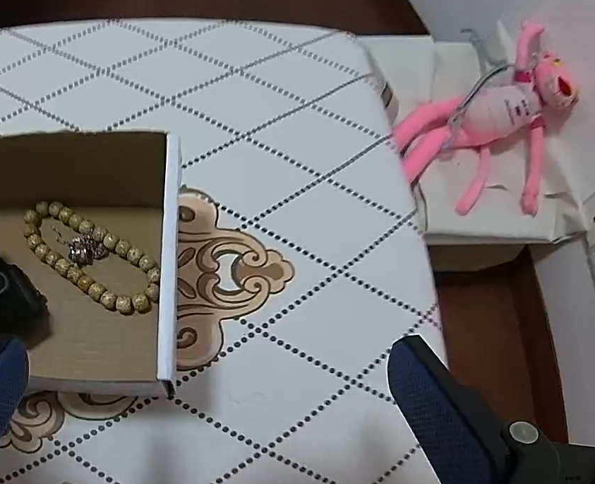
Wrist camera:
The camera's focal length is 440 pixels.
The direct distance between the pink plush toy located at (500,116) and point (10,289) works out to 703 millimetres.
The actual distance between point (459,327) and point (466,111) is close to 372 millimetres.
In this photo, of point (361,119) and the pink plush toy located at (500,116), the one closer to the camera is point (361,119).
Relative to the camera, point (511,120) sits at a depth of 636 millimetres.
